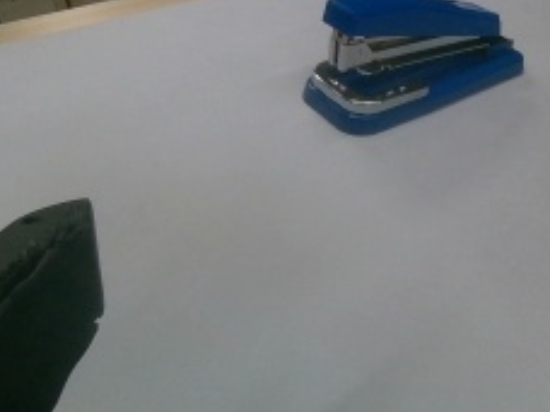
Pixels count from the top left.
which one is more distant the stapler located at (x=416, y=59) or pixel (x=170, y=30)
Pixel (x=170, y=30)
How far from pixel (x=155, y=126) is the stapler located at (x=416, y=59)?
145 mm
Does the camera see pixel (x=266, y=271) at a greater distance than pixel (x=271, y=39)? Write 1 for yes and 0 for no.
0
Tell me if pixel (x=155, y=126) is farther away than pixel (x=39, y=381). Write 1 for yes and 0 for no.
1
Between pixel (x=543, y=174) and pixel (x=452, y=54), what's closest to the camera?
Pixel (x=543, y=174)
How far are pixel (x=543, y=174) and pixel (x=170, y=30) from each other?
263 mm
